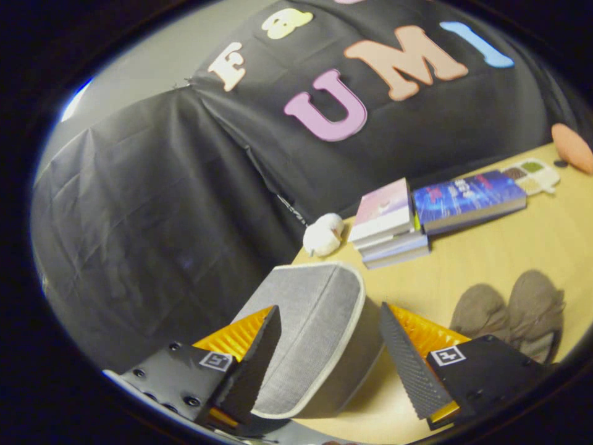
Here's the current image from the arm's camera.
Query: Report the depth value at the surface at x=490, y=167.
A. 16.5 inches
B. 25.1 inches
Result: A
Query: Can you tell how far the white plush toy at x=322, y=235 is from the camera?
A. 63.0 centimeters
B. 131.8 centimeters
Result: A
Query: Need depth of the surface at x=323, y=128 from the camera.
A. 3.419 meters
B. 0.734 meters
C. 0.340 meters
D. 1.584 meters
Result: B
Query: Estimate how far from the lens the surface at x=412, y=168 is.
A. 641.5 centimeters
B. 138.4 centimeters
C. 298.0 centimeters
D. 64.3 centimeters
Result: D
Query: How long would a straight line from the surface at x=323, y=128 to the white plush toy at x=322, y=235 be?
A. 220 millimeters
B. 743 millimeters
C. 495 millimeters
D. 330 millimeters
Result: C
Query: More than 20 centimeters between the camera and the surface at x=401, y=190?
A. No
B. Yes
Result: B
